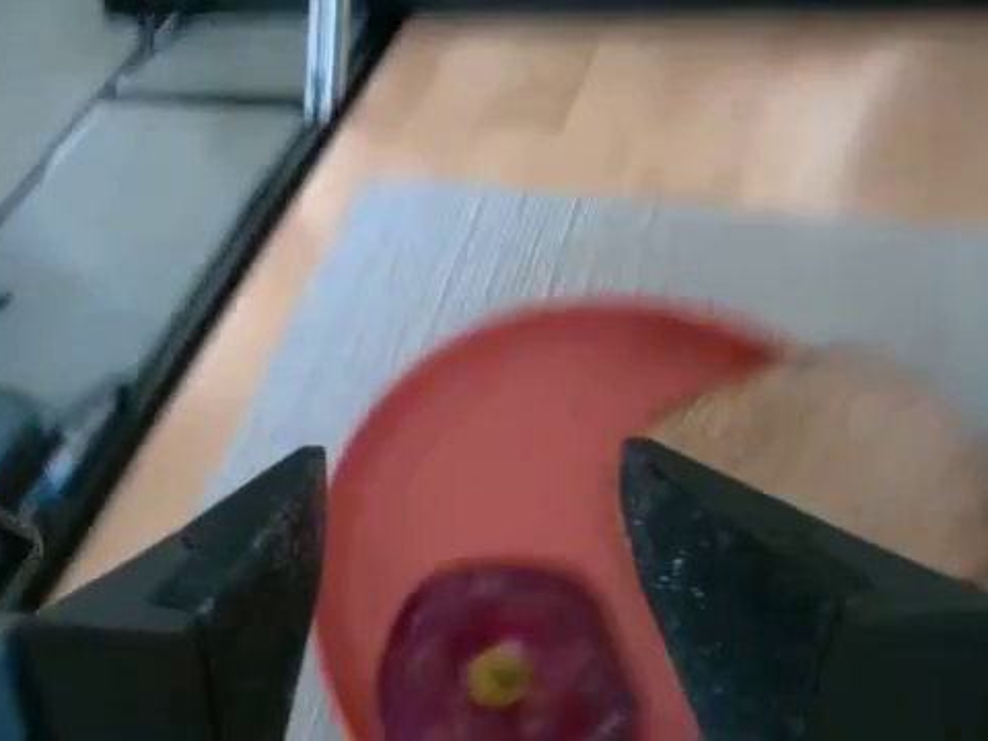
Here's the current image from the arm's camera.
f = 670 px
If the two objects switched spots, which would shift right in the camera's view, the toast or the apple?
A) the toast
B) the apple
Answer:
B
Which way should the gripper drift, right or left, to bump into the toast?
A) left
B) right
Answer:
B
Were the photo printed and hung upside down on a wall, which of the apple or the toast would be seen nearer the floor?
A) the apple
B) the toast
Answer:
B
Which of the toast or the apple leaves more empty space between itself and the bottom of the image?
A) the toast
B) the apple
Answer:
A
